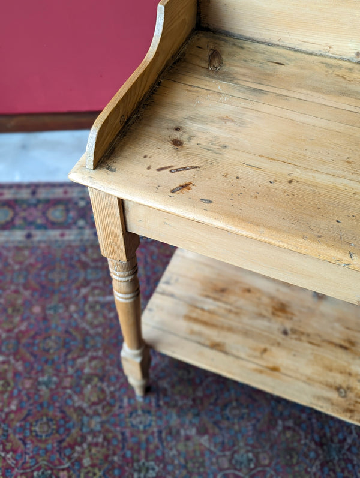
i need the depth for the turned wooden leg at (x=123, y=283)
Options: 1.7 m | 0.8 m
1.7 m
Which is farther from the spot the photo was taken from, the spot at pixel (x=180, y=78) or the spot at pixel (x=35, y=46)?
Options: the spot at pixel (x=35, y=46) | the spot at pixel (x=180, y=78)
the spot at pixel (x=35, y=46)
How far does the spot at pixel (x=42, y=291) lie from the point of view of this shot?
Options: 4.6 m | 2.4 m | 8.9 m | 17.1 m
2.4 m
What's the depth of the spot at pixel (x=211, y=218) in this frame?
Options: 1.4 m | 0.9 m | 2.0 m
1.4 m
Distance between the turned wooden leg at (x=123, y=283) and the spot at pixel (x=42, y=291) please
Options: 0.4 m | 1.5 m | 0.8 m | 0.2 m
0.8 m
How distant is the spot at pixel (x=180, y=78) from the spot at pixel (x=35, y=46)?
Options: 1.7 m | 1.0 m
1.0 m
